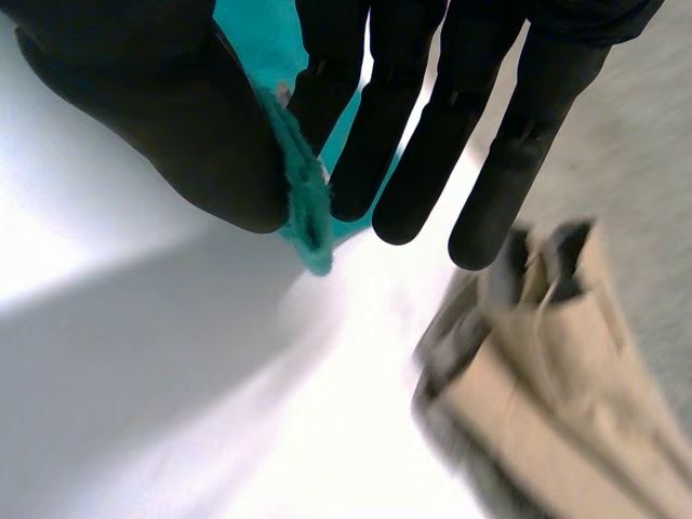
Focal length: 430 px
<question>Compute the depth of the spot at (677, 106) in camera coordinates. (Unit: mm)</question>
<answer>Roughly 506 mm.</answer>
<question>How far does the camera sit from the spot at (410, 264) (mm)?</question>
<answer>Roughly 387 mm.</answer>
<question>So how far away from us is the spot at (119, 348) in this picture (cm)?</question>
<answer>Roughly 18.9 cm.</answer>
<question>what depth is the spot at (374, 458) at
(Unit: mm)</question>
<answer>Roughly 256 mm.</answer>
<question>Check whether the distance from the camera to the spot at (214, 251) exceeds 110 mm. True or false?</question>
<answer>True.</answer>
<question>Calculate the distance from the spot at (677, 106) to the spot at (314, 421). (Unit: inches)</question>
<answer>Roughly 22.2 in.</answer>
